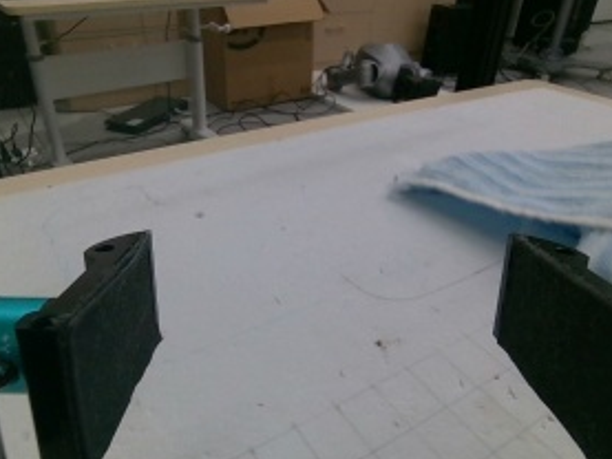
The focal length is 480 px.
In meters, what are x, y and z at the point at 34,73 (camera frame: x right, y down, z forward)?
(-0.896, -0.514, 1.526)

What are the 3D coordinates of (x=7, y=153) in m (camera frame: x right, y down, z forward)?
(-1.151, -0.294, 1.778)

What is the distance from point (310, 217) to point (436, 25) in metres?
3.011

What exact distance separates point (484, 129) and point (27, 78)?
2.265 m

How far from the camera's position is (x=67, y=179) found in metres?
0.357

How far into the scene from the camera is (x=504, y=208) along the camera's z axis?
1.017 feet

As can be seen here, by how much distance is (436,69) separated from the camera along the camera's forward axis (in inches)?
115.64

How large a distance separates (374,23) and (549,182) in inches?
113.17

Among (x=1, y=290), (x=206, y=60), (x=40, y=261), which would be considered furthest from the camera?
(x=206, y=60)

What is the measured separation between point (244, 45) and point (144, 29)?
45.7cm

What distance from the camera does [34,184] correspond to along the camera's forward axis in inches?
13.99

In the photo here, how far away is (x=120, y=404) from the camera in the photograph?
7.9 centimetres

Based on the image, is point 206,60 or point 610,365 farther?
point 206,60

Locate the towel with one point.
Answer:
[608, 184]

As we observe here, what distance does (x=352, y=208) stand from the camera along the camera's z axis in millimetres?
335

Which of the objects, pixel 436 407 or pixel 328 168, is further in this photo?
pixel 328 168

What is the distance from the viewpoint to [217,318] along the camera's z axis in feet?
0.769

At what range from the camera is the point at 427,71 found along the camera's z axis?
247.3 cm
